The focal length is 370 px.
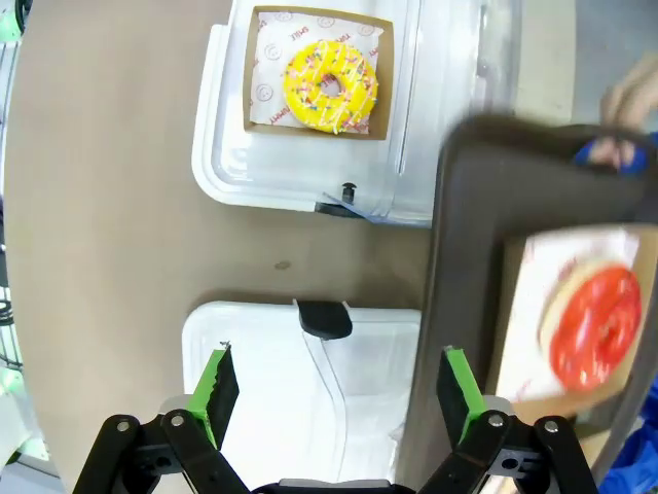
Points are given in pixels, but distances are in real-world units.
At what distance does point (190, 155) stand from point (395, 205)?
0.225 meters

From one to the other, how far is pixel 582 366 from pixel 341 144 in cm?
30.6

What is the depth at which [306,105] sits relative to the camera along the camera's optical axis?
333 millimetres

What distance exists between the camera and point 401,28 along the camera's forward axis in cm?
35.5

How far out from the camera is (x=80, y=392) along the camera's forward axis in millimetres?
398

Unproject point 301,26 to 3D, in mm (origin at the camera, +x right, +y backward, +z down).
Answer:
(-29, -334, -237)

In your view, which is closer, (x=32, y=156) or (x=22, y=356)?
(x=32, y=156)

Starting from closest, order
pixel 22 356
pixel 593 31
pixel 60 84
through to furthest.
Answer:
pixel 60 84 < pixel 22 356 < pixel 593 31

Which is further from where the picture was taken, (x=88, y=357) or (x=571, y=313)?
(x=88, y=357)

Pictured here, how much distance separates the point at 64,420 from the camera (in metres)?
0.403

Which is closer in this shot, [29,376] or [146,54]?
[146,54]

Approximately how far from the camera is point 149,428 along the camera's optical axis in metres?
0.091

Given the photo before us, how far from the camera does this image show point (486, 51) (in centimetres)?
37.1

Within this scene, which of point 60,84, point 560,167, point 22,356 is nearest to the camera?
point 560,167

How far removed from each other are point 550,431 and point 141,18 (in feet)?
1.514

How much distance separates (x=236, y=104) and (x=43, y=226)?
26.7 centimetres

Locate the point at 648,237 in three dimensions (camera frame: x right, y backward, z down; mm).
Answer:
(241, -206, -14)

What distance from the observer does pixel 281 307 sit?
0.397 metres

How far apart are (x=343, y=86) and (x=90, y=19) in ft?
0.986

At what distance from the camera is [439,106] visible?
0.386 metres

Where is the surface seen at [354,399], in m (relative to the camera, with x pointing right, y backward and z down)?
(0.033, -0.472, 0.193)

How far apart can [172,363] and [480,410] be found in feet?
1.328

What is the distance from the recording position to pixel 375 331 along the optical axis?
446 millimetres
